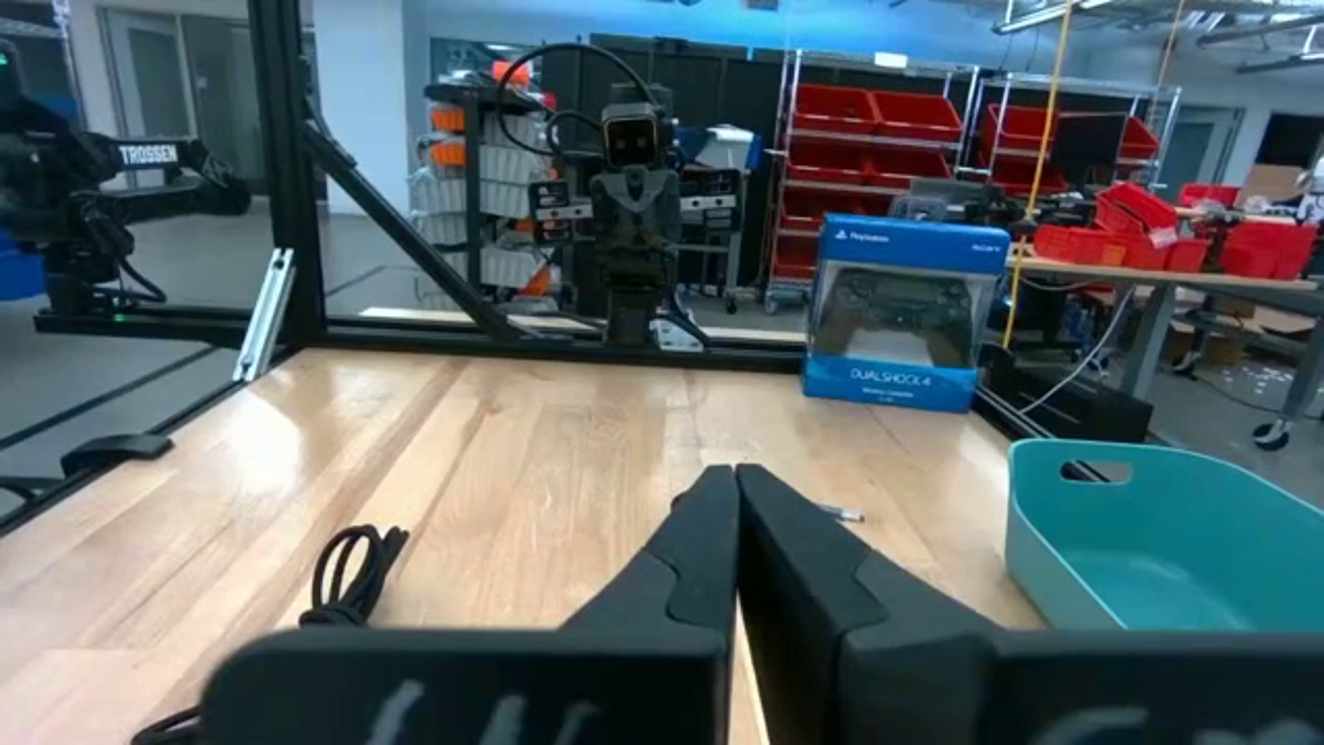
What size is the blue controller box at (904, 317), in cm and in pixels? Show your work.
Actual size ≈ 17.7 cm
Opposite edges: (895, 403), (916, 222)
Size in the image = √((916 − 895)² + (403 − 222)²) = 182 px
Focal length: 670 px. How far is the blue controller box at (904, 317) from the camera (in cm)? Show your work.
Distance = focal length × actual size / size in the image = 670 × 17.7 / 182 = 65.2 cm
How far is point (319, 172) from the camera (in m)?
0.690
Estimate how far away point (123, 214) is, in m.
0.727
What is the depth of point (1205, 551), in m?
0.406
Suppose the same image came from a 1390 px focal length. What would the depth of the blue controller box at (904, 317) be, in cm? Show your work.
Distance = focal length × actual size / size in the image = 1390 × 17.7 / 182 = 135.2 cm
